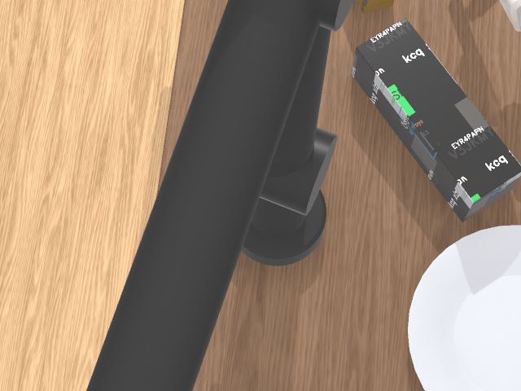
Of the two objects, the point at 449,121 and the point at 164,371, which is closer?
the point at 164,371

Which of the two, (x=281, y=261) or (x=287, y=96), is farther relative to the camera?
(x=281, y=261)

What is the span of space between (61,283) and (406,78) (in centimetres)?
87.4

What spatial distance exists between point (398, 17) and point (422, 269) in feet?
0.978

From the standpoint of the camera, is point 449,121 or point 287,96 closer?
point 287,96

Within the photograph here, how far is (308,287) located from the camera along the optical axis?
1170 mm

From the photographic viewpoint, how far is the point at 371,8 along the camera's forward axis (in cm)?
126.5

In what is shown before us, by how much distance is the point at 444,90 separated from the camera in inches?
45.90

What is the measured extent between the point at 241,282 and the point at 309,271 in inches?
2.89

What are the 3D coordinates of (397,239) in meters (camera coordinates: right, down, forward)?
(0.147, 0.047, 1.186)

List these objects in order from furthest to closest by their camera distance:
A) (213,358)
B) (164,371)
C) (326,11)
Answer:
(213,358)
(326,11)
(164,371)

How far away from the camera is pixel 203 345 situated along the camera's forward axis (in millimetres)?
665

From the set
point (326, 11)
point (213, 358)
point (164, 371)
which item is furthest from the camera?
point (213, 358)

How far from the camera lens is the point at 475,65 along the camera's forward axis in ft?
4.103

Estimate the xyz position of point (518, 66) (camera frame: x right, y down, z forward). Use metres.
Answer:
(0.292, -0.146, 1.250)

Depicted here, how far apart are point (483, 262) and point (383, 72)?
8.89 inches

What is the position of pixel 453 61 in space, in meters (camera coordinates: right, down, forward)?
(0.218, -0.151, 1.252)

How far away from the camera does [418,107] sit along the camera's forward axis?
1160 millimetres

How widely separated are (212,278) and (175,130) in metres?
0.586

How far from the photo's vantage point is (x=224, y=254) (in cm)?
66.3

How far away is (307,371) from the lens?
1.142 meters

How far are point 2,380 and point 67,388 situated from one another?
0.109 metres

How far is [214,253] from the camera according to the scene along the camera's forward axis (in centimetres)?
65.8
